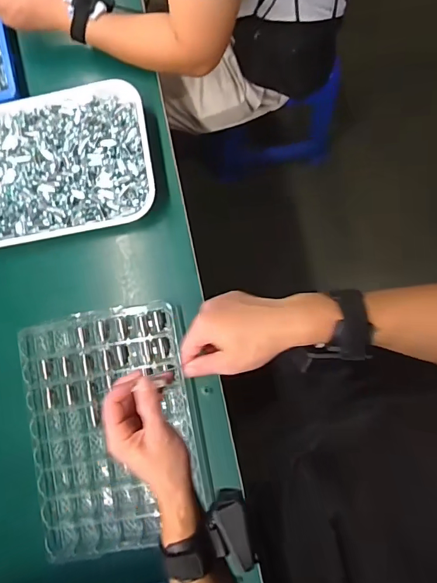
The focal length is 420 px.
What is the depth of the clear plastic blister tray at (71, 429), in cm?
65.3
